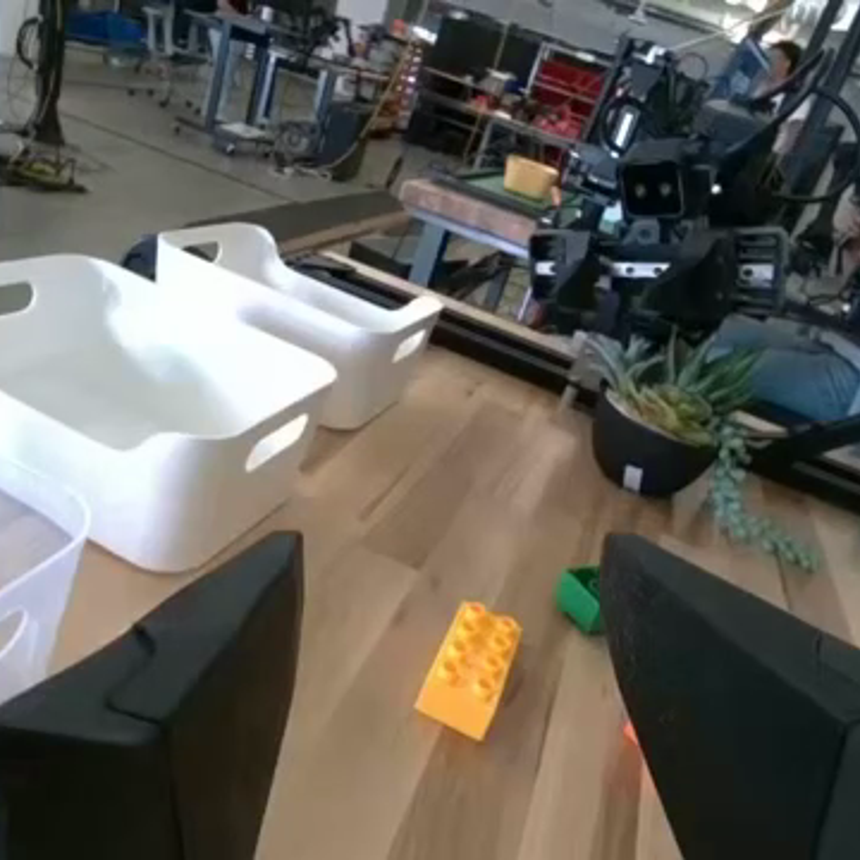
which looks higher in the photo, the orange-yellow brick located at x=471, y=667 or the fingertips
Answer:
the fingertips
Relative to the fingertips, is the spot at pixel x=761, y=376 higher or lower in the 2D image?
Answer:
higher
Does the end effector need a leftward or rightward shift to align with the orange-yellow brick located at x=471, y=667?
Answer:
right
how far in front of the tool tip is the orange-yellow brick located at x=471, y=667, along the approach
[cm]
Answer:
18.4
